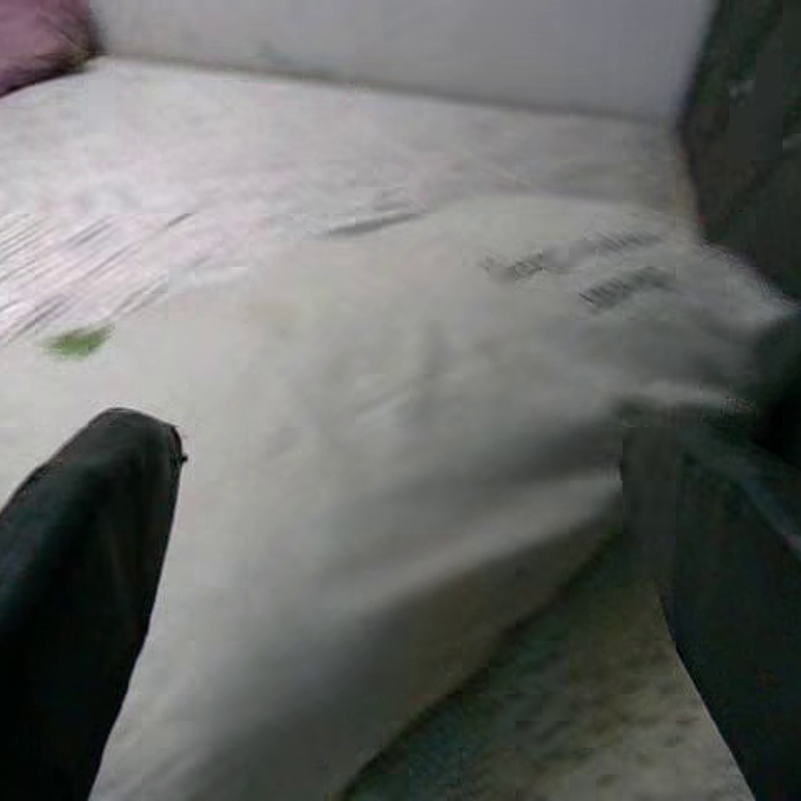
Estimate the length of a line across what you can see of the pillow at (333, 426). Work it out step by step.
Physical size ≈ 26.0 cm
Edges: (214, 291), (510, 625)
Size in pixels = √((510 − 214)² + (625 − 291)²) = 446 px
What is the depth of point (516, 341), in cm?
38.2
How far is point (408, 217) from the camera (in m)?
0.876
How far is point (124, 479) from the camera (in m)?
0.079
